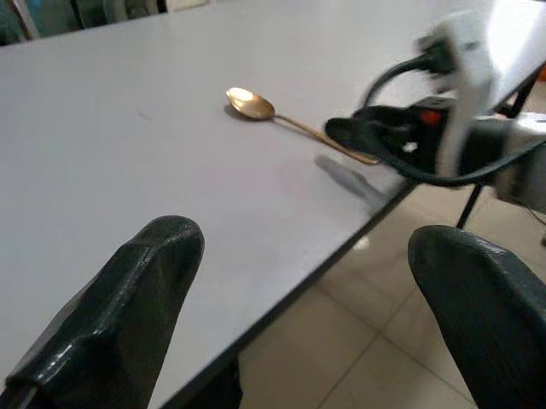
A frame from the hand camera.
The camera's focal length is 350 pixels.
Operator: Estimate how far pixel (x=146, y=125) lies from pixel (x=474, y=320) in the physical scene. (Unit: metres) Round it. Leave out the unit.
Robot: 0.34
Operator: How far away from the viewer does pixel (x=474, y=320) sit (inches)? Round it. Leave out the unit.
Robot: 3
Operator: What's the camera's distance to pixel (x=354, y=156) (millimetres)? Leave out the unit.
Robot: 303
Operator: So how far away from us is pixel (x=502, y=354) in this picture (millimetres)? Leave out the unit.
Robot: 65
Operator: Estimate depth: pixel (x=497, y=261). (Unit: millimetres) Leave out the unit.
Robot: 71
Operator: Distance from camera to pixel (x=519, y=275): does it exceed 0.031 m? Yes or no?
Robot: Yes.
